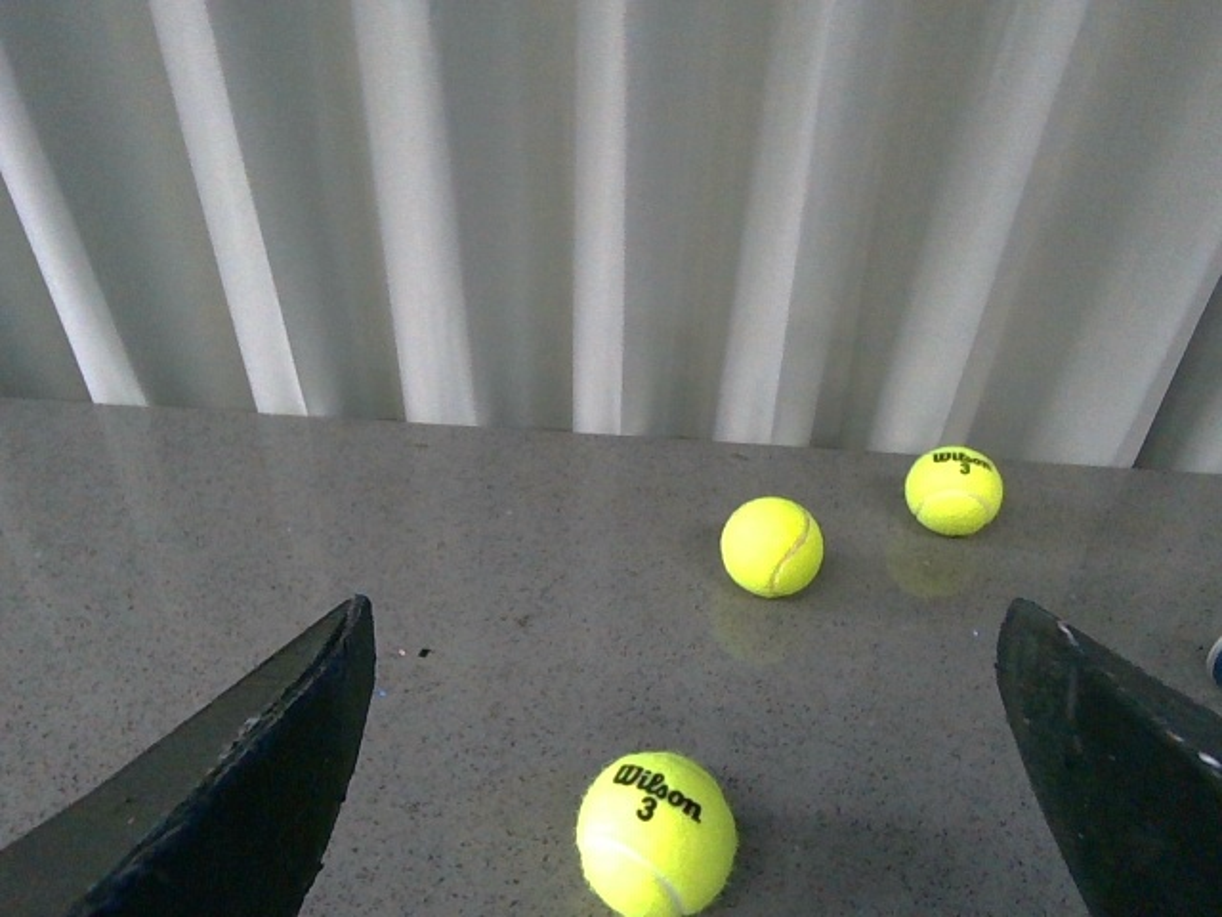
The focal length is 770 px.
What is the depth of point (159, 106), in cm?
58.6
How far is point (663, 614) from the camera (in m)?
0.493
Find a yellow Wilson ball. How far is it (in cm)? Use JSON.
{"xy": [653, 833], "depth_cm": 30.3}
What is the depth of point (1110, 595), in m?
0.529
